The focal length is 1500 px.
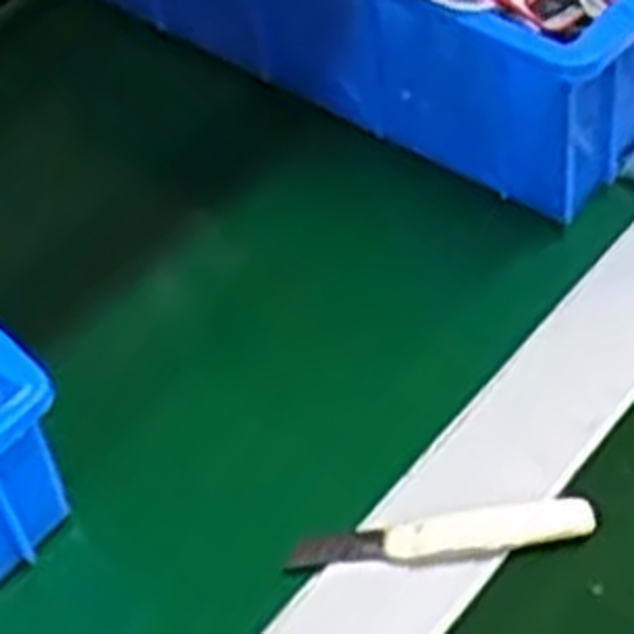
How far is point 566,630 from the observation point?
420 mm

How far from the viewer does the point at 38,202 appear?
2.286ft

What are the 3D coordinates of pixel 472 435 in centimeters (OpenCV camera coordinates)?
(4.7, 3.6, 45.9)

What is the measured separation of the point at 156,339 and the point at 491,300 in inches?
7.14

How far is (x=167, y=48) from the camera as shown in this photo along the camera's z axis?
0.61 meters

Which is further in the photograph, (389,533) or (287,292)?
(287,292)

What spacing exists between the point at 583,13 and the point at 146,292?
281 millimetres

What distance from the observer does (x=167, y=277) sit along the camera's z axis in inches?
27.10

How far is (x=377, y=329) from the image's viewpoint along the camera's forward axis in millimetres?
642

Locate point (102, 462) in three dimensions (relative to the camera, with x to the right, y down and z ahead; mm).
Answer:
(-103, 70, 751)

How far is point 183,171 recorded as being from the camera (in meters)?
0.65

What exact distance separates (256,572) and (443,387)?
0.523ft

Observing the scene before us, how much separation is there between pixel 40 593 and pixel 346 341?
22.7cm

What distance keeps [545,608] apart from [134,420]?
0.35 m

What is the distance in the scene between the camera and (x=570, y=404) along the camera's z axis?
466 millimetres

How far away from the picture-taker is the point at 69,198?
690 mm

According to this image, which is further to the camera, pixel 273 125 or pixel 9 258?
pixel 9 258

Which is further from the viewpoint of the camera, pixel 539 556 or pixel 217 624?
pixel 217 624

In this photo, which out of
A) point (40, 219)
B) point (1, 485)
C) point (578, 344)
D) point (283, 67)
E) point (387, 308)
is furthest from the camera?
point (40, 219)

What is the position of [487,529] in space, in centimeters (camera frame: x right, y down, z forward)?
(4.9, 6.1, 43.5)

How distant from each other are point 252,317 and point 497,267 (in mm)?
135

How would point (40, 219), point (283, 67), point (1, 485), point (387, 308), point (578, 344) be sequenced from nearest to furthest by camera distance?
point (1, 485)
point (578, 344)
point (283, 67)
point (387, 308)
point (40, 219)

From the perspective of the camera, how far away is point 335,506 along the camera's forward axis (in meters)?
0.70
